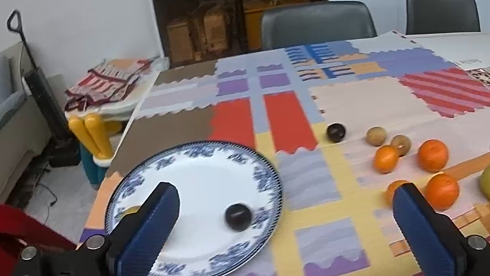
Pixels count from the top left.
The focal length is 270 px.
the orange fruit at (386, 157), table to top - 1.1 inches
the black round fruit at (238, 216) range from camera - 9.9 inches
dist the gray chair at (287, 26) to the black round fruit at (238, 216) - 25.0 inches
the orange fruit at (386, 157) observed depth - 12.1 inches
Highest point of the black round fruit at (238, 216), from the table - 1.1 inches
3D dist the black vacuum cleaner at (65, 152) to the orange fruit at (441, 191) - 82.2 inches
